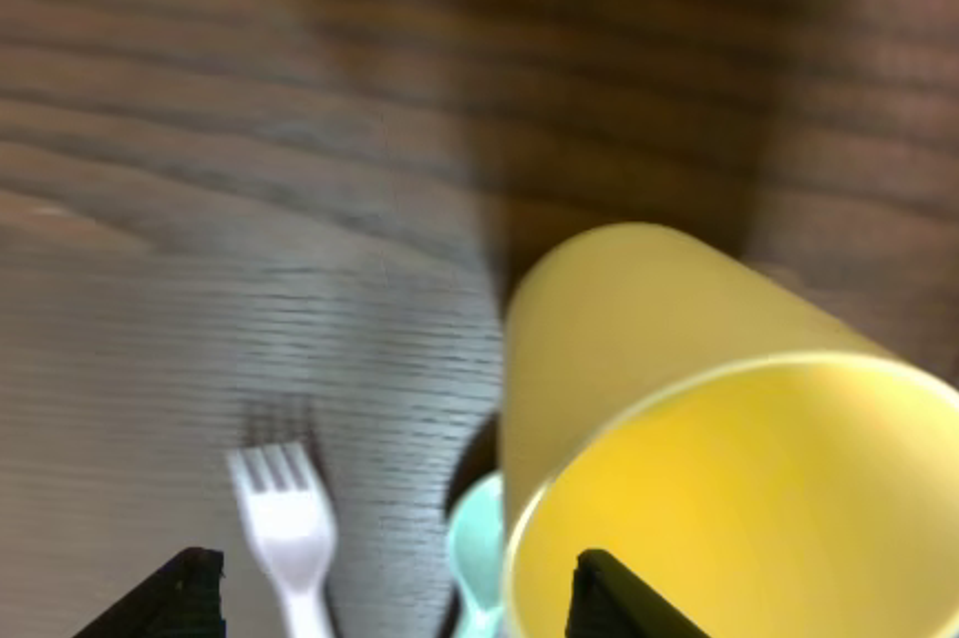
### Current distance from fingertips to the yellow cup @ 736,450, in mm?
101 mm.

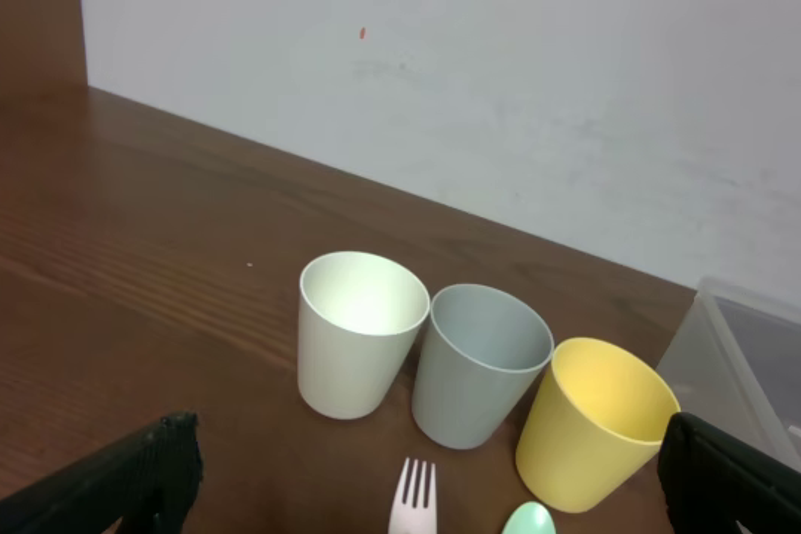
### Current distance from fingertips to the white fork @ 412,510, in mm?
192 mm.

